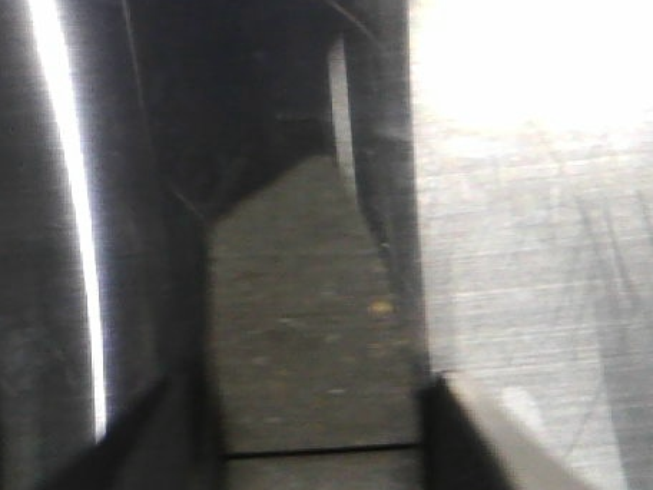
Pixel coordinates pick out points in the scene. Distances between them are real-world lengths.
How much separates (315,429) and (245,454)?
1.1cm

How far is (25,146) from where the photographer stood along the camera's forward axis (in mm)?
127

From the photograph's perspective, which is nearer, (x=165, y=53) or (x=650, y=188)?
(x=165, y=53)

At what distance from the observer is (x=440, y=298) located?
15.6 cm

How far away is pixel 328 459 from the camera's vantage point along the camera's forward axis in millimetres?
105

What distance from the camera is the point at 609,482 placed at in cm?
16.2

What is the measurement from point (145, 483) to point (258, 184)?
0.073m

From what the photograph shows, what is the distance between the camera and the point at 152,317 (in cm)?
15.3

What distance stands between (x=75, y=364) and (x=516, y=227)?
0.331 ft

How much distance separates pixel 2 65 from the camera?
0.124 m

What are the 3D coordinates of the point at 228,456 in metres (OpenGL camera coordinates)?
(-0.015, -0.032, -0.107)

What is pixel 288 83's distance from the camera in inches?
5.06

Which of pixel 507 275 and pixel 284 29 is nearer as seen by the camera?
pixel 284 29

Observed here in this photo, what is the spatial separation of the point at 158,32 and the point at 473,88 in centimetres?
6.1

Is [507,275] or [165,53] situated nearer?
[165,53]

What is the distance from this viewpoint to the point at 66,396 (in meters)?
0.155

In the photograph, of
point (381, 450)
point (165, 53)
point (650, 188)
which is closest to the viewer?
point (381, 450)

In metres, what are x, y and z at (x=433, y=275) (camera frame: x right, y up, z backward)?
(0.023, -0.007, -0.156)

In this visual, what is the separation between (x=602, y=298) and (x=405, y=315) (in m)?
0.043

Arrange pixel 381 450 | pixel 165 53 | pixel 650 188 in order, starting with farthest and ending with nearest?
pixel 650 188 > pixel 165 53 > pixel 381 450

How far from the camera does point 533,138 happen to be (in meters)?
0.147

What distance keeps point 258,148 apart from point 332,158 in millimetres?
15

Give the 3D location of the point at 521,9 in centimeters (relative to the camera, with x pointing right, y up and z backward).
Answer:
(3.5, 4.2, -12.9)
